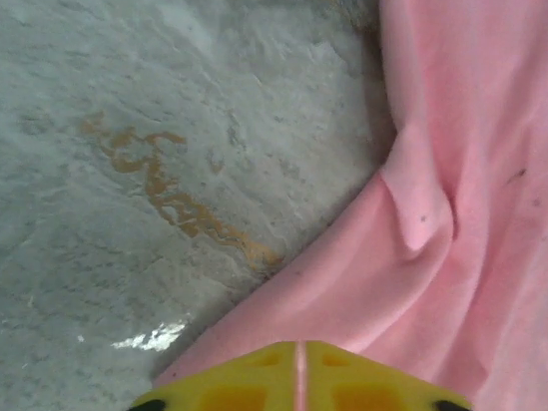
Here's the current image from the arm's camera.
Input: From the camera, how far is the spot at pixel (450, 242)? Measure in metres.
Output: 0.137 metres, roughly.
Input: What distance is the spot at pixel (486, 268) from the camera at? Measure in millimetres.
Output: It's roughly 155 millimetres from the lens.
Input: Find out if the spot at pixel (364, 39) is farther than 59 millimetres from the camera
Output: yes
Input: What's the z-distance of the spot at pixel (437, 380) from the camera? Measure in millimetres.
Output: Maybe 153 millimetres.
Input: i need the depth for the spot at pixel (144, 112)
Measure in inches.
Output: Close to 4.4 inches.
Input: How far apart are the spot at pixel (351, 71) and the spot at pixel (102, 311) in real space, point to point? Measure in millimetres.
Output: Close to 107 millimetres.
